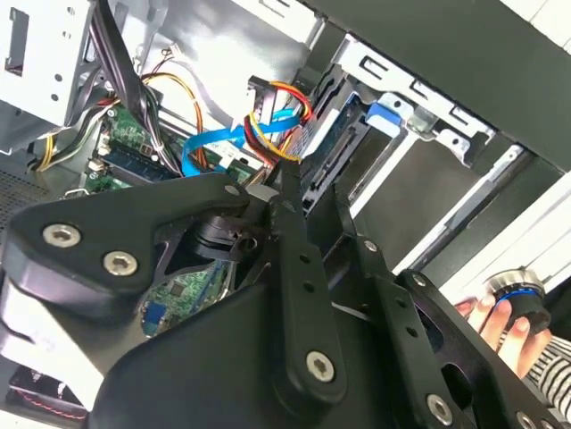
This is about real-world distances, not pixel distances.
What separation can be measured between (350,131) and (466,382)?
0.399 ft

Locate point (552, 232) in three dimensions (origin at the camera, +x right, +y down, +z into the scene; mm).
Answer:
(299, 22, 388)

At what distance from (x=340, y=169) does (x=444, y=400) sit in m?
0.13

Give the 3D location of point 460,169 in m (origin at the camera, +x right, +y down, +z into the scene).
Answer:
(0.103, -0.025, 0.205)

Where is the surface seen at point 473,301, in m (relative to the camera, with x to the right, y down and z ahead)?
(0.232, 0.108, 0.430)

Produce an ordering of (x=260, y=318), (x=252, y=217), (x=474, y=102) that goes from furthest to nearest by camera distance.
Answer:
(x=474, y=102) > (x=252, y=217) > (x=260, y=318)

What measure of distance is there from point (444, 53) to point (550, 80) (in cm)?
4.6

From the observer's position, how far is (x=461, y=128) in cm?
15.8

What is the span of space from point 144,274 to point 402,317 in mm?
61

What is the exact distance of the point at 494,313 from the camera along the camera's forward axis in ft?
1.31

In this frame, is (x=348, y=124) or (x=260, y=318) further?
(x=348, y=124)

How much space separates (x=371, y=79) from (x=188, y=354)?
12.9 centimetres

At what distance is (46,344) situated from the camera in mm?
66

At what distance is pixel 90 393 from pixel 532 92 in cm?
17.9

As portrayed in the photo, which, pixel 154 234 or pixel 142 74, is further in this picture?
pixel 142 74

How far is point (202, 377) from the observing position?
0.06 metres

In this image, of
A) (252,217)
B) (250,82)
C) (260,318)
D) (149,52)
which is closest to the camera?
(260,318)

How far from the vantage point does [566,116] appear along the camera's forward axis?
148 millimetres

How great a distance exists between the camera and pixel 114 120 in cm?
32.0

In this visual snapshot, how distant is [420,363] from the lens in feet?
0.25

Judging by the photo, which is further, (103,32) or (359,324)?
(103,32)

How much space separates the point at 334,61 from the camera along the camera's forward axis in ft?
0.48

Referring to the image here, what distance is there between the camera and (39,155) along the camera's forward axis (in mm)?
349
